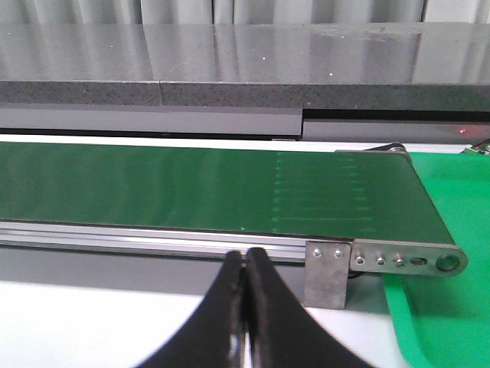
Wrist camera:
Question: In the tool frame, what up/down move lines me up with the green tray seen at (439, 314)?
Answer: The TCP, moving up or down in the gripper's frame to center on the green tray seen at (439, 314), needs to go 13.9 cm down.

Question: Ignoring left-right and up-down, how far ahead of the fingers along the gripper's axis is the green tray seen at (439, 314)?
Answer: Along the tool axis, the green tray seen at (439, 314) sits beyond the tool tip by 14.8 cm.

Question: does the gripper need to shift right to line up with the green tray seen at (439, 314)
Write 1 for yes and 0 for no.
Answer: 1

